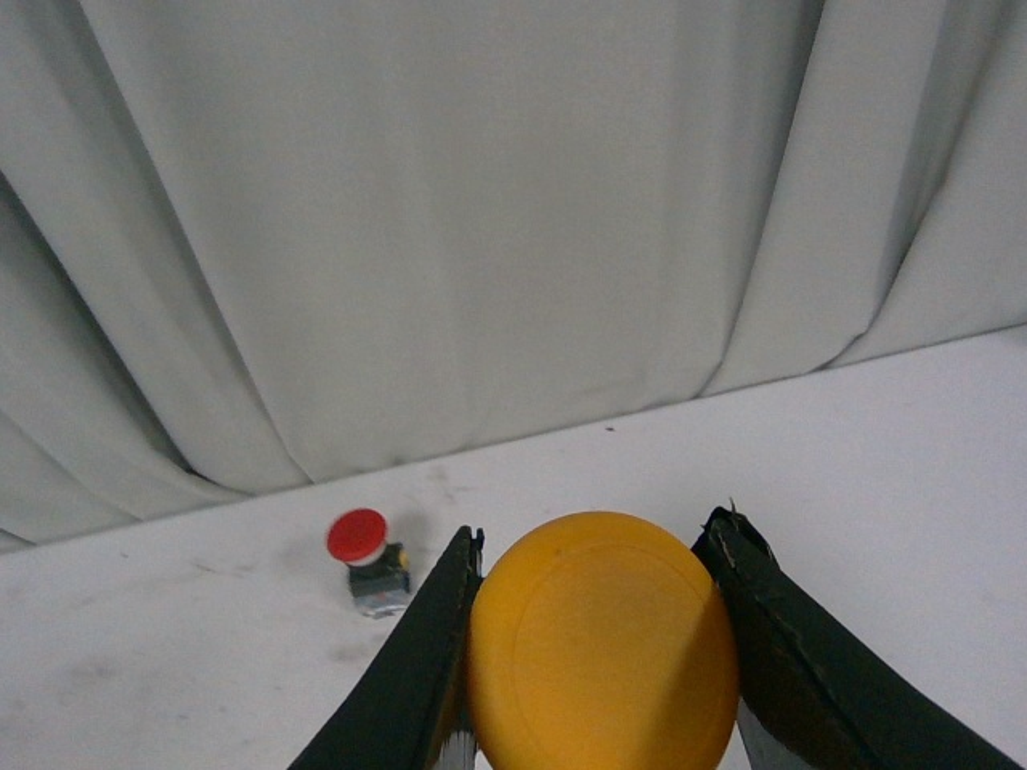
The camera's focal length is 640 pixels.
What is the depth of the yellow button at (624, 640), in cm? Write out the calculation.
True span ~ 3.3 cm
Opposite edges: (470, 640), (732, 640)
Apparent span = 732 - 470 = 262 px
Depth = focal length * true span / apparent span = 640 * 3.3 / 262 = 8.1 cm
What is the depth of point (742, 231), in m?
0.40
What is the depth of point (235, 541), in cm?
49.7
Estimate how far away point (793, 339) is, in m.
0.49
